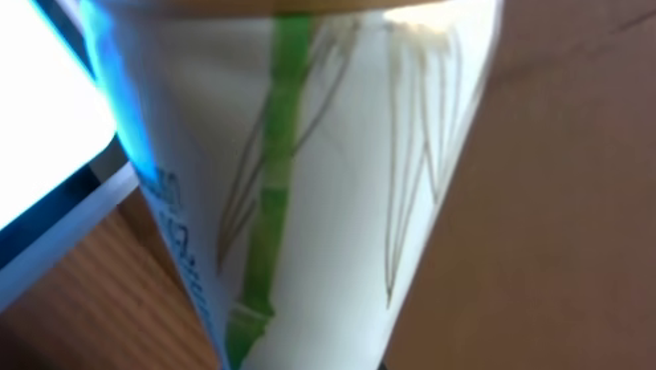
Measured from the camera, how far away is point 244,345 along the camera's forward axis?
65 mm

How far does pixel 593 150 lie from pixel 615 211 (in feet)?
0.102

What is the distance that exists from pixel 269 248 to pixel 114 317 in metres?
0.166

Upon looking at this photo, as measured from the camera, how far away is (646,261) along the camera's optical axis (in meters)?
0.194

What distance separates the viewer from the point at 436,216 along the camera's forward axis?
19.8 centimetres

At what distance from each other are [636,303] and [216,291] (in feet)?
0.705

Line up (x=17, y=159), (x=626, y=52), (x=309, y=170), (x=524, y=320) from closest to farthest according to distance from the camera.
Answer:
1. (x=309, y=170)
2. (x=17, y=159)
3. (x=626, y=52)
4. (x=524, y=320)

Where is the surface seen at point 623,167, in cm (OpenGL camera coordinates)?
(11.7, 0.7, -17.6)

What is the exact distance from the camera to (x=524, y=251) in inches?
7.89

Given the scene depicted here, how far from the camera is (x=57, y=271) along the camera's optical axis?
174mm

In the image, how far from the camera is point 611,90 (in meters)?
0.164

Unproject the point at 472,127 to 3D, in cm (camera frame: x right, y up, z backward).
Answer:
(5.8, 2.3, -17.8)

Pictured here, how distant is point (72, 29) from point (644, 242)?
228mm

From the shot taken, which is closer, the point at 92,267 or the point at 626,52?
the point at 626,52

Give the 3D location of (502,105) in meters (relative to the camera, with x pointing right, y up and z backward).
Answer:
(0.068, 0.031, -0.171)

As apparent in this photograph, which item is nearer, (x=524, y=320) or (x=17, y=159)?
(x=17, y=159)

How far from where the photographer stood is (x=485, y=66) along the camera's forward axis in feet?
0.539

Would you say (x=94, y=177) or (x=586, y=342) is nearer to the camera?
(x=94, y=177)

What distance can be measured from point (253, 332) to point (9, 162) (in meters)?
0.072

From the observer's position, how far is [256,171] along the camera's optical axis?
6.1 cm

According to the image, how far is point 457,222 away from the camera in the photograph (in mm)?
198

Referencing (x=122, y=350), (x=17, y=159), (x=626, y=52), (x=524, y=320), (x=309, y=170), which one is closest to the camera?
(x=309, y=170)

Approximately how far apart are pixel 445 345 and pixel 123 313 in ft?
0.543
